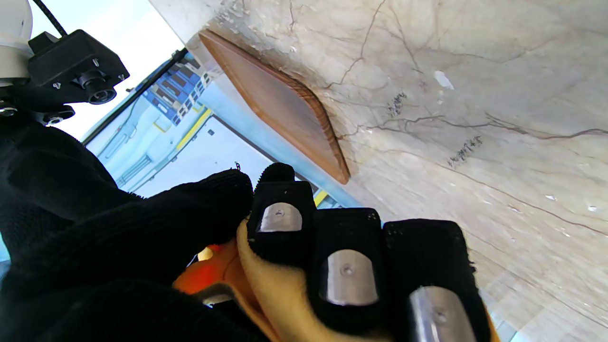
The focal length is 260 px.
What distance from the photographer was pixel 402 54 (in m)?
0.145

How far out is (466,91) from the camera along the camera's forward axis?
0.428ft

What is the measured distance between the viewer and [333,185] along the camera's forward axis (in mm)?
573

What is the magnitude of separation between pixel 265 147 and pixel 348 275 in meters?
0.673

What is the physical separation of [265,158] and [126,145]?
58.4cm

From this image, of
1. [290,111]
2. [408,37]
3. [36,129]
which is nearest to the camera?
[408,37]

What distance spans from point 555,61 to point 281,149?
0.617 metres

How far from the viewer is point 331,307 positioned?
6.2cm

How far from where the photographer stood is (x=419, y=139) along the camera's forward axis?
0.195m

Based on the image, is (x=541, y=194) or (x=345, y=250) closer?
(x=345, y=250)

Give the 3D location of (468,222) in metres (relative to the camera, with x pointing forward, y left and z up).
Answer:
(0.233, -0.155, -0.038)

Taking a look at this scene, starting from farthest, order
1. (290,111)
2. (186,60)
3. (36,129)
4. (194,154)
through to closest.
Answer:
(186,60) → (194,154) → (290,111) → (36,129)

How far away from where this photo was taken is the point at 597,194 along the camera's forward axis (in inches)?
4.56

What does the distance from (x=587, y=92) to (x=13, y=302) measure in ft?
0.561

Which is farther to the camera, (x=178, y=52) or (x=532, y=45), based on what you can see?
(x=178, y=52)

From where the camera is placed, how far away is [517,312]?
304 mm

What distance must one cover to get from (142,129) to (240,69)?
68.5cm

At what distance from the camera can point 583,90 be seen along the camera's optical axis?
91 mm

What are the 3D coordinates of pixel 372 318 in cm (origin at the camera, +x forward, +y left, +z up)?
(6.1, -1.8, -3.3)

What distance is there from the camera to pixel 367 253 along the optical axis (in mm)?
69

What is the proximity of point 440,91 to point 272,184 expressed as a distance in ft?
0.373

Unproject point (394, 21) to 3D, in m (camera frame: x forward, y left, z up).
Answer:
(0.132, -0.050, 0.081)

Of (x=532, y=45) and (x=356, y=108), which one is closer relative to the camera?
(x=532, y=45)
